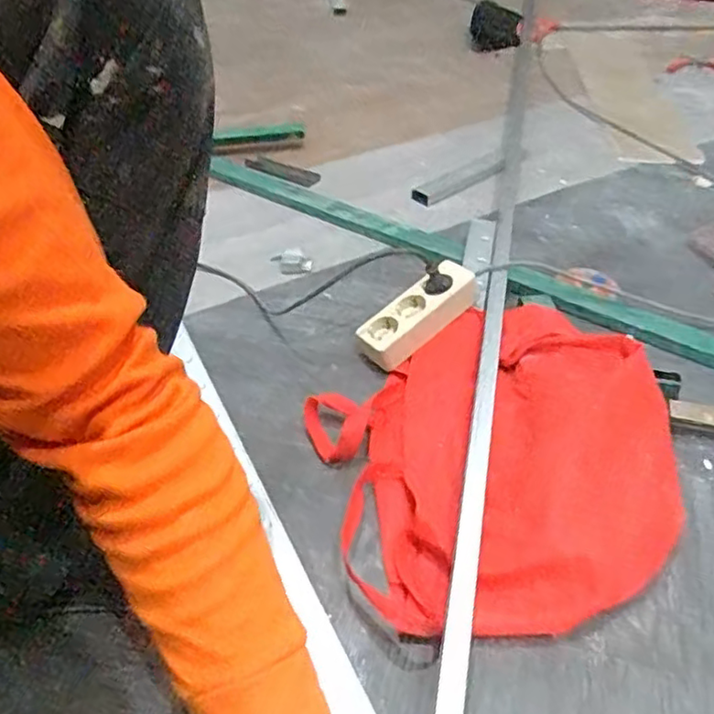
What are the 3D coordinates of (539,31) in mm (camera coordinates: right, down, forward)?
(575, -1025, 1991)

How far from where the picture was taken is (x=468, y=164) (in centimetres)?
116.9

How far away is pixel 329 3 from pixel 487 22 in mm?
542

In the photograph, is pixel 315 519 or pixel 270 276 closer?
pixel 315 519

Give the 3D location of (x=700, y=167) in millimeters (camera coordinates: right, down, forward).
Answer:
(626, -345, 1152)

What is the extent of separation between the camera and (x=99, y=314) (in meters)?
0.29

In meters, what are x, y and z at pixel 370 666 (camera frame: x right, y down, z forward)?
(0.011, 0.254, 0.518)

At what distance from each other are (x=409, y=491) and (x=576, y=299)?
396mm

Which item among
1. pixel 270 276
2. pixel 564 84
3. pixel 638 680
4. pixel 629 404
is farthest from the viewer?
pixel 564 84

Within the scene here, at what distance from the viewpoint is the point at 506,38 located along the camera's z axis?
2.06 meters

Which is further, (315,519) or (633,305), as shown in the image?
(633,305)

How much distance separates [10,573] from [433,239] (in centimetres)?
69.8

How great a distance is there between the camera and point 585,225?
1048 mm

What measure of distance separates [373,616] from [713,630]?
28.8 cm

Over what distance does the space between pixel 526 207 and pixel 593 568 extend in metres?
0.73

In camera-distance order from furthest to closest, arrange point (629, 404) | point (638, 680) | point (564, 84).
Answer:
point (564, 84), point (629, 404), point (638, 680)

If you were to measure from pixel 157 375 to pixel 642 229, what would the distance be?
3.116 ft

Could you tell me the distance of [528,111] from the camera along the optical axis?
1.48 metres

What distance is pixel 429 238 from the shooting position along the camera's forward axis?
0.97 meters

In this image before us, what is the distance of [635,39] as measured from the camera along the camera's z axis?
2.02 metres

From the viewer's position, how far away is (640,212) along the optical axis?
1.08m

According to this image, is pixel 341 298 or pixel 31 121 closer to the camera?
pixel 31 121

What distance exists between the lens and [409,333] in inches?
29.78
